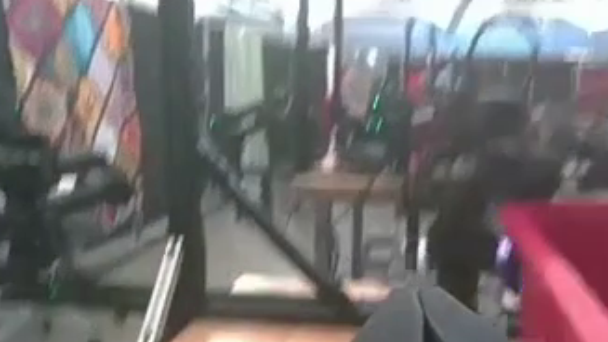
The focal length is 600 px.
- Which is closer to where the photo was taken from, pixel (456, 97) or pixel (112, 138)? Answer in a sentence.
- The closer one is pixel (456, 97).
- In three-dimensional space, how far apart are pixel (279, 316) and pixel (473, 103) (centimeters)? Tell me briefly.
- Approximately 37.7 cm.
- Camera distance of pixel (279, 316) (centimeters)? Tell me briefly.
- About 80.1 cm.
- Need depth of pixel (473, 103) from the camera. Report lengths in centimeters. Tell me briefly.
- Maybe 64.3 cm.
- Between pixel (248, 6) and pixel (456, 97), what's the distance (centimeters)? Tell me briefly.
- Somewhere around 358.9 cm.
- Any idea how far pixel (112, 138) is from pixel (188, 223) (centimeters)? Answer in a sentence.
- It comes to 340.4 cm.
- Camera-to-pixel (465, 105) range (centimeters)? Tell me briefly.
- 64.8 cm or so.
